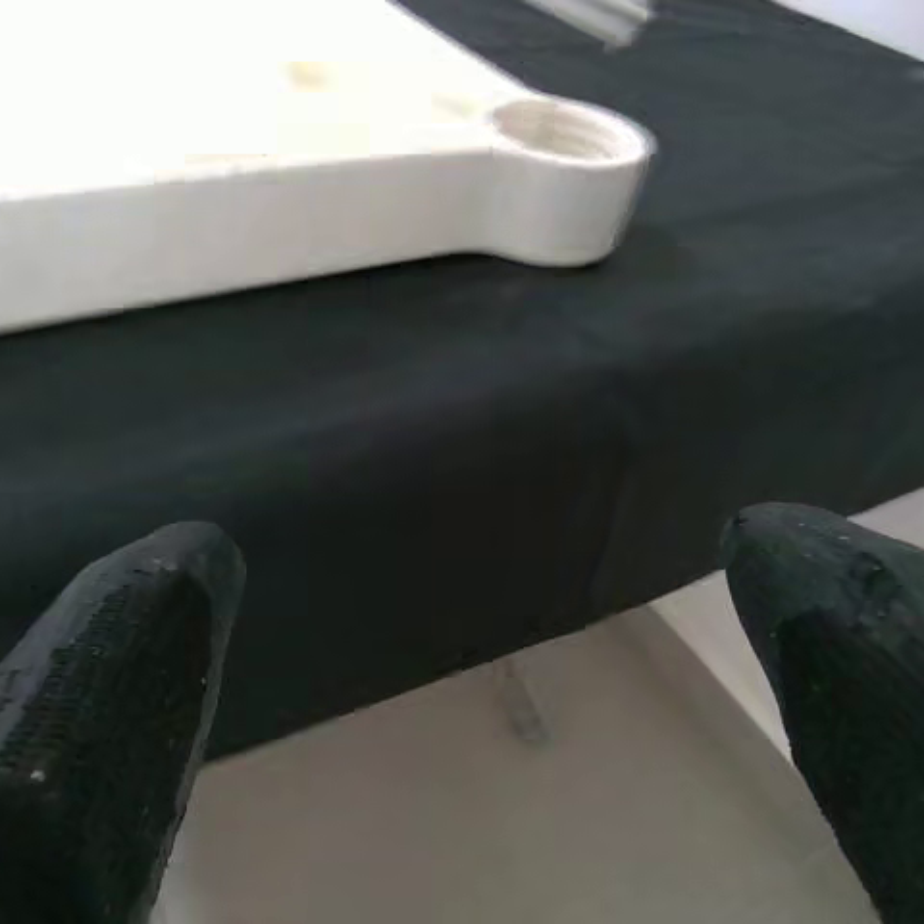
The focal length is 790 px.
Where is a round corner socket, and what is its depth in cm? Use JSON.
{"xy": [570, 162], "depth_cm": 23.6}
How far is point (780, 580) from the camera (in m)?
0.08
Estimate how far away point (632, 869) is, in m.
0.80
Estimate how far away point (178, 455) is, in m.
0.18
